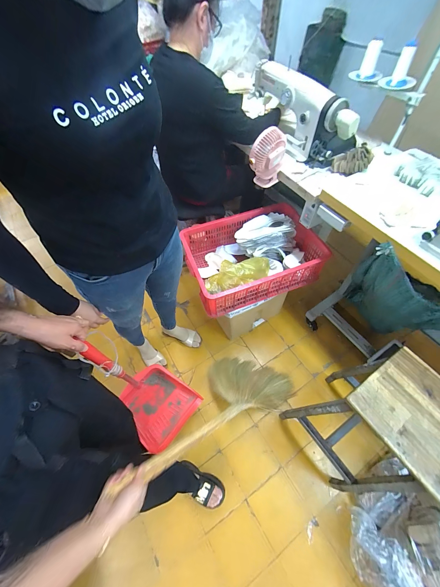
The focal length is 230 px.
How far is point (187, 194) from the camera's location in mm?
1129

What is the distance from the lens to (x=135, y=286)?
0.629m

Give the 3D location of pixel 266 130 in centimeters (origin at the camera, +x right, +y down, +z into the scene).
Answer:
(16.8, -58.6, 83.0)

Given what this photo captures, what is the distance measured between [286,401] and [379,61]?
7.044 feet

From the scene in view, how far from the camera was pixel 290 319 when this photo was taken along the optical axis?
4.679ft

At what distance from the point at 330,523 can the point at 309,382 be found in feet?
1.754

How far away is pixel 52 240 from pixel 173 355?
956 millimetres

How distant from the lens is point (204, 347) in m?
1.348

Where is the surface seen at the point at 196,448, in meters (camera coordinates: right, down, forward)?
(-0.108, 0.711, 1.057)

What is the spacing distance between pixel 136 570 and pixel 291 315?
51.81 inches

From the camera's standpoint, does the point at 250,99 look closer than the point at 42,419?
No

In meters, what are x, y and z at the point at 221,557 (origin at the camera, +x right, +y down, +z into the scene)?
(0.006, 1.010, 0.883)

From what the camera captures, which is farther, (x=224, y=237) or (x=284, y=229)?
(x=224, y=237)

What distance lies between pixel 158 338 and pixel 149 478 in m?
0.897

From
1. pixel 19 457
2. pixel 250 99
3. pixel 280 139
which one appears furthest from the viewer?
pixel 250 99

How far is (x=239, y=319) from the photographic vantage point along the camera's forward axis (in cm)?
136.1

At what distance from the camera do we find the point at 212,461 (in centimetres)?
103.6

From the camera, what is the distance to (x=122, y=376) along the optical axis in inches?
30.65

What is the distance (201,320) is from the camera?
56.94 inches

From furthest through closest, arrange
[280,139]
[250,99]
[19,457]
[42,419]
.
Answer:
[250,99], [280,139], [42,419], [19,457]

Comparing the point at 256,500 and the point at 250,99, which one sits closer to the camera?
the point at 256,500

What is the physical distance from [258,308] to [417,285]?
69.5 cm

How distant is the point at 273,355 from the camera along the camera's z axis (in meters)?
1.302
